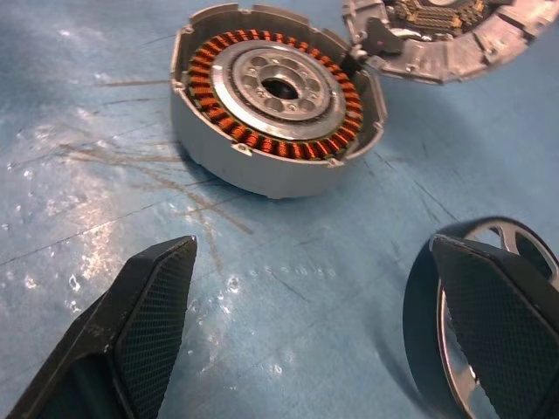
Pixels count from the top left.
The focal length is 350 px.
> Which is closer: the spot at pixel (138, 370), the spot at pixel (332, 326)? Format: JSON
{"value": "spot at pixel (138, 370)"}
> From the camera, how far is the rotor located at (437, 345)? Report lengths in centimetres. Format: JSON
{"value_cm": 10.6}
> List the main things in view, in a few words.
motor part with coils, spoked ring, open metal part, gripper fingers, blue surface
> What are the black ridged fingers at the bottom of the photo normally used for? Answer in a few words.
gripping and holding objects
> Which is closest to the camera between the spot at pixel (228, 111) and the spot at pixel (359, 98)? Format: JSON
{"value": "spot at pixel (228, 111)"}
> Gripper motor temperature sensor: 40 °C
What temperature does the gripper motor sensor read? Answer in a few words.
40 °C
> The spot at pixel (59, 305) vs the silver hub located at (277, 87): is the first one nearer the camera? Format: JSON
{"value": true}
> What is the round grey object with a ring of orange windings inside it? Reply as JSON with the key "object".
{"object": "electric motor part"}
